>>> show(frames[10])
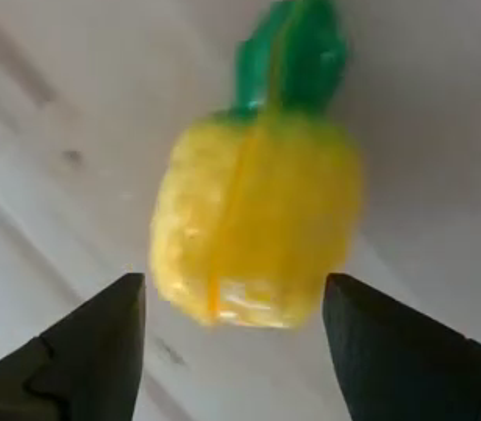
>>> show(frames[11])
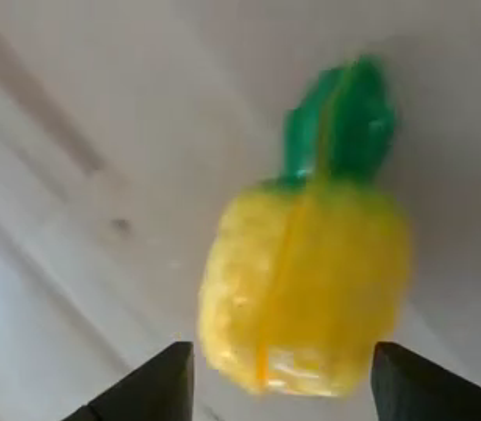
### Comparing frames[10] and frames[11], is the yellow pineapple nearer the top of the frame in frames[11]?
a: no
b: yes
a: no

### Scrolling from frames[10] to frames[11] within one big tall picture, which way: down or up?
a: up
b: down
a: up

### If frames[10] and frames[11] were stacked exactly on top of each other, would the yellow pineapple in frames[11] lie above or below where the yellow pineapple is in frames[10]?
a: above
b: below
b: below

